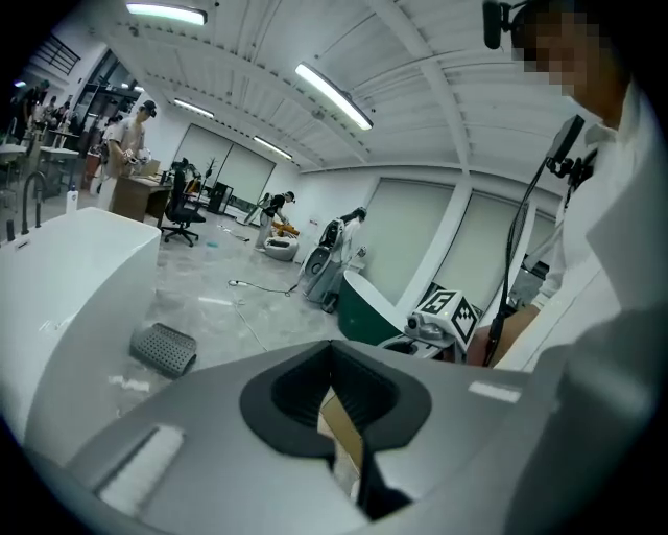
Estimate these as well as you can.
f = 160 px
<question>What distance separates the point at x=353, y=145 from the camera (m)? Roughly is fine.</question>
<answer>Roughly 2.50 m.</answer>
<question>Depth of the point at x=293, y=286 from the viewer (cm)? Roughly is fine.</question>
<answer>Roughly 237 cm.</answer>
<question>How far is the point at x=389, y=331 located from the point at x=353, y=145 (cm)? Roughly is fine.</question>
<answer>Roughly 307 cm.</answer>
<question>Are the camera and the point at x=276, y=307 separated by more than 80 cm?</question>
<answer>Yes.</answer>
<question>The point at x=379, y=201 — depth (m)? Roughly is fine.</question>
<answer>Roughly 2.78 m.</answer>
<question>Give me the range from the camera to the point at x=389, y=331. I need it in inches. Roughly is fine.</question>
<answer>Roughly 56 in.</answer>
